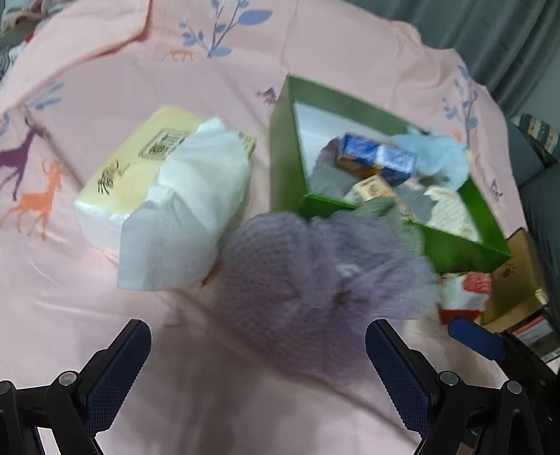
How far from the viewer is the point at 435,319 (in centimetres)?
21.7

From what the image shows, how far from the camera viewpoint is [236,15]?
1.247 ft

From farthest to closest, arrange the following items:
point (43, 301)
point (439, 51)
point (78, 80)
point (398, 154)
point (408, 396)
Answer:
point (439, 51) > point (78, 80) > point (398, 154) > point (43, 301) > point (408, 396)

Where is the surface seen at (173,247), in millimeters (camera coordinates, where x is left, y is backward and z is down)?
(49, -118, 9)

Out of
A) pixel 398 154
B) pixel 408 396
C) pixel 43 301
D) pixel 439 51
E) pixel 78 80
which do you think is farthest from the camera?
pixel 439 51

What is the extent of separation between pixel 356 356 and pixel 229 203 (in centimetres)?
12.0

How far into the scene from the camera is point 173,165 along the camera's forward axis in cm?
14.5

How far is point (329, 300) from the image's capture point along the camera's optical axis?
0.138 m

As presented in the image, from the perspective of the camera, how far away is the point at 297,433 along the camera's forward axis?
0.125 meters

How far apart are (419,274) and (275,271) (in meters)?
0.081

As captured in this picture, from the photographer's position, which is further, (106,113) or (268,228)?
(106,113)

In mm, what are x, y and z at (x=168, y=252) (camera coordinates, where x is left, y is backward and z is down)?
(51, -116, 11)

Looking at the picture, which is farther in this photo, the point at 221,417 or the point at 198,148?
the point at 198,148

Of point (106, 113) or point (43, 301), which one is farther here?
point (106, 113)

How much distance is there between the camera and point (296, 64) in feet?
1.450

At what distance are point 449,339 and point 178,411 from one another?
0.241m

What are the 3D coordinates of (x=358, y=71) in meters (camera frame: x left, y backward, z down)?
(-0.163, -0.462, -0.316)

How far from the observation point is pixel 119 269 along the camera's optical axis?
98 mm

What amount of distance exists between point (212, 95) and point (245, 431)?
0.350 meters

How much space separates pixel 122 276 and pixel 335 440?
6.10 inches

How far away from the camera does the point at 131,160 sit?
14.2cm

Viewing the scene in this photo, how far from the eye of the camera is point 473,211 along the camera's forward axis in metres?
0.286

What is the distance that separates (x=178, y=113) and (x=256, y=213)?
0.105m
